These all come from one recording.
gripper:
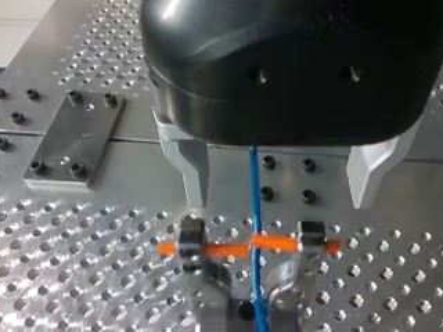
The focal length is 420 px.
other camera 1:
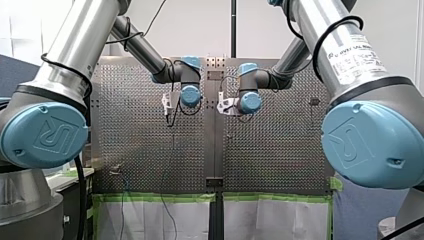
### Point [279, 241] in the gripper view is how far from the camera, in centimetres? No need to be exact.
9 centimeters

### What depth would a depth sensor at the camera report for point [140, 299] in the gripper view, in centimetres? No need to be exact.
26 centimeters

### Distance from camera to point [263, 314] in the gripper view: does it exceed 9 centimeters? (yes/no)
yes

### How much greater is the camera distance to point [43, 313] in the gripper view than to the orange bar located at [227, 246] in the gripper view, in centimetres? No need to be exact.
16 centimeters

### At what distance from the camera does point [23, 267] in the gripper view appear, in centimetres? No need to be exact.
28 centimeters

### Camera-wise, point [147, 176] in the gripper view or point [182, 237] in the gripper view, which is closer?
point [182, 237] in the gripper view

